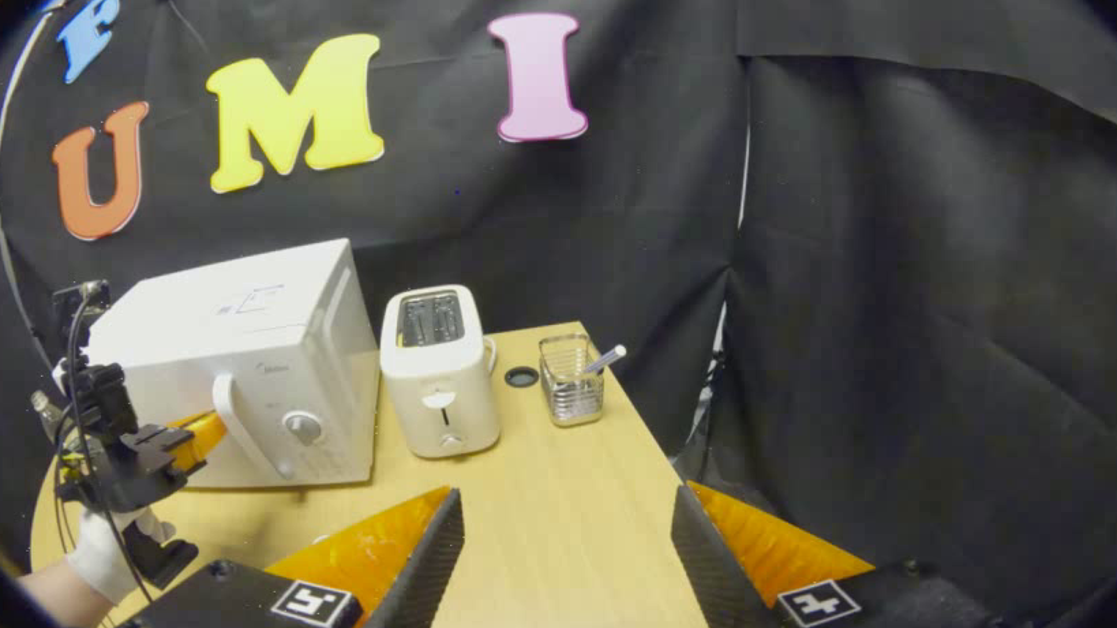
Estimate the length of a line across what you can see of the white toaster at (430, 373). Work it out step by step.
Physical span ≈ 12.3 cm
Edges: (385, 381), (493, 363)
Span in pixels = sqrt((493 - 385)^2 + (381 - 363)^2) = 109 px
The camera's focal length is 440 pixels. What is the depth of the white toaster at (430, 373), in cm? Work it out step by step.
Depth = focal length * physical span / span in pixels = 440 * 12.3 / 109 = 49.7 cm
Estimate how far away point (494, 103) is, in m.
0.700
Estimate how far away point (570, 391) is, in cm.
56.0
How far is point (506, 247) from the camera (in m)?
0.843
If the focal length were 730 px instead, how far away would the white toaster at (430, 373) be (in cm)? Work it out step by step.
Depth = focal length * physical span / span in pixels = 730 * 12.3 / 109 = 82.4 cm
